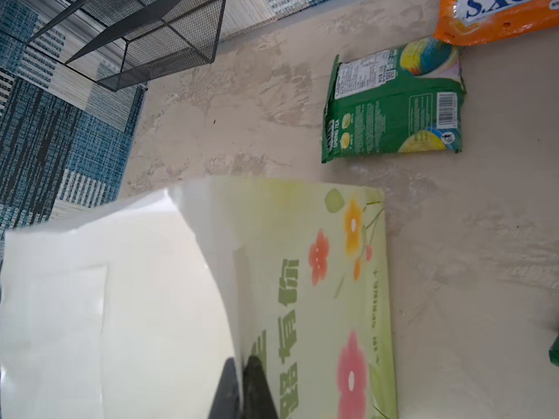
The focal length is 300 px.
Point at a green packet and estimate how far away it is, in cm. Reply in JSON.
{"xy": [396, 93], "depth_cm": 33.7}
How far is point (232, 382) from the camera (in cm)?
8.1
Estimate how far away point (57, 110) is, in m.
0.704
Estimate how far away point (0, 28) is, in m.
0.616
